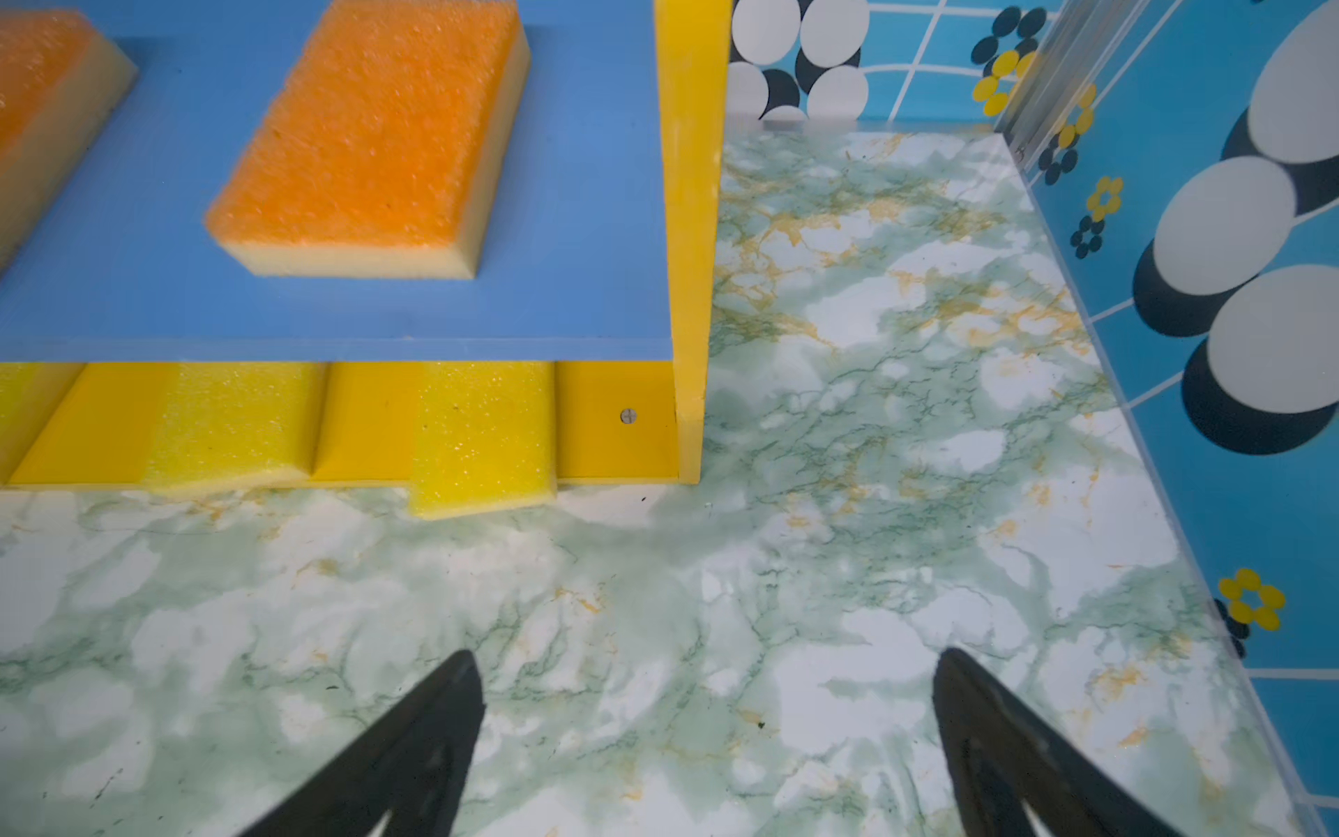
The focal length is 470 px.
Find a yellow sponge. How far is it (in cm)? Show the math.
Position in the image: (485, 440)
Endpoints: (415, 440), (555, 440)
Size in pixels = 555 - 415 = 140 px
Physical size ≈ 7.4 cm
Depth = focal length * physical size / size in pixels = 470 * 7.4 / 140 = 24.8 cm
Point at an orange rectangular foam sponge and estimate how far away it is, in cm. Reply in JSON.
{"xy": [360, 190], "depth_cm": 14.5}
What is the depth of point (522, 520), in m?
0.267
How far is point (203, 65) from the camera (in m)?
0.193
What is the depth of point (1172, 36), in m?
0.336
